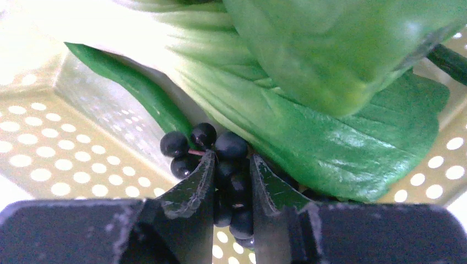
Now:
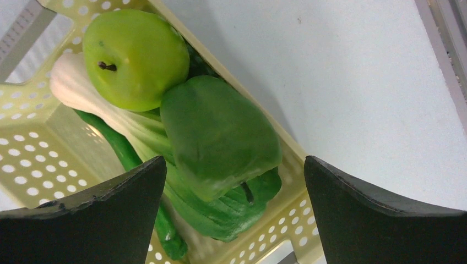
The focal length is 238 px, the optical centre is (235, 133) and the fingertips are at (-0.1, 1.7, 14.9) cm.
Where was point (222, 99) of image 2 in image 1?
out of view
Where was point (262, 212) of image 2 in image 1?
[434, 135]
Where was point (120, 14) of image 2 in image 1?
out of view
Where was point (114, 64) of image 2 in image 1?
out of view
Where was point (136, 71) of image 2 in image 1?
out of view
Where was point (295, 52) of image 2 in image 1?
out of view
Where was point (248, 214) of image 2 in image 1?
[406, 144]
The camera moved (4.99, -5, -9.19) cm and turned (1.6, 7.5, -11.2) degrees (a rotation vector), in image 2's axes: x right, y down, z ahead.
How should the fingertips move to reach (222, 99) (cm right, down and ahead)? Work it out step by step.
Match in image 1: out of view, so can't triangulate
Depth by eye: about 16.6 cm
Right of the camera = (x - centre x) * depth / focal length = (222 - 235) * 16.6 / 238 = -0.9 cm
Down from the camera = (y - centre y) * depth / focal length = (99 - 133) * 16.6 / 238 = -2.4 cm
Offset = (right, down, depth) - fingertips = (-0.9, -2.4, 16.6) - (-0.1, 1.7, 14.9) = (-0.8, -4.1, 1.7) cm
Would the fingertips close on that exact spot? no
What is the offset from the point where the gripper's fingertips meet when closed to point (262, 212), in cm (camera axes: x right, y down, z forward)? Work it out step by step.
Match in image 1: (434, 135)
Lens distortion: small
Without the rotation = (434, 135) rotated by (-1.6, -7.5, 11.2) degrees = (382, 173)
Disparity in x = 382 - 262 = 120 px
Pixels from centre = 382 - 235 = 147 px
Depth = (focal length * move right - pixels from centre * move ahead) / disparity = (238 * 4.99 - 147 * (-9.19)) / 120 = (1187.62 - (-1350.93)) / 120 = 2538.55 / 120 = 21.2 cm
Right of the camera = (x - centre x) * depth / focal length = (262 - 235) * 21.2 / 238 = 2.4 cm
Down from the camera = (y - centre y) * depth / focal length = (212 - 133) * 21.2 / 238 = 7.0 cm
Offset = (right, down, depth) - fingertips = (2.4, 7.0, 21.2) - (-0.1, 1.7, 14.9) = (2.5, 5.3, 6.3) cm
Would the fingertips close on that exact spot? no
